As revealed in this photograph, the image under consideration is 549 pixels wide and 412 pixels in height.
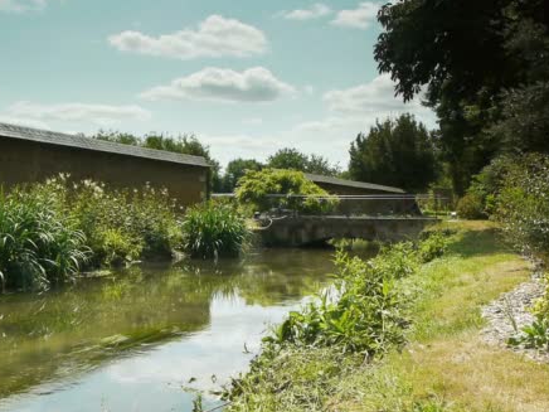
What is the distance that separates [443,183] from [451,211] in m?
15.7

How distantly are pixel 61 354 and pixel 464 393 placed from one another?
4456mm

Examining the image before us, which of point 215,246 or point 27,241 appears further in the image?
point 215,246

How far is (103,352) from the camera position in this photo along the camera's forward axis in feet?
20.3

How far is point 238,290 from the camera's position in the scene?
36.0 ft

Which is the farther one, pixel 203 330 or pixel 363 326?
pixel 203 330

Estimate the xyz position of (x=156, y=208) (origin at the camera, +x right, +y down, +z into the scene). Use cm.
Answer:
(-364, 8, 1683)

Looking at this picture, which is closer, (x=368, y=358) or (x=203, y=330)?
(x=368, y=358)

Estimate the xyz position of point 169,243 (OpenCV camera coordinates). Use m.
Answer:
(-3.06, 1.10, 15.88)

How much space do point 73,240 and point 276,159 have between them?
226 feet

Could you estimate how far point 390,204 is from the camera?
2292cm

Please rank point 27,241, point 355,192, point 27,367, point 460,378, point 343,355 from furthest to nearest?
point 355,192
point 27,241
point 27,367
point 343,355
point 460,378

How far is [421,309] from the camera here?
6195mm

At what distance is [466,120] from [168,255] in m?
13.5

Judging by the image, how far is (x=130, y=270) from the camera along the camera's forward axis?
13.4 meters

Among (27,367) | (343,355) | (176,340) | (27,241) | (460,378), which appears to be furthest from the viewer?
(27,241)

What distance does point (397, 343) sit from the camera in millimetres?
4922

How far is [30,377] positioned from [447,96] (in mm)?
18279

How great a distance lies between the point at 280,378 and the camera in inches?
163

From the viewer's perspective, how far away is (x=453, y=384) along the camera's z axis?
3611 millimetres

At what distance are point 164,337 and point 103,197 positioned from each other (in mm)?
9630

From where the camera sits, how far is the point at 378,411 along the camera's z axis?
10.7 ft

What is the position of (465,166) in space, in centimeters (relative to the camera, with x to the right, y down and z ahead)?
(946, -194, 2804)
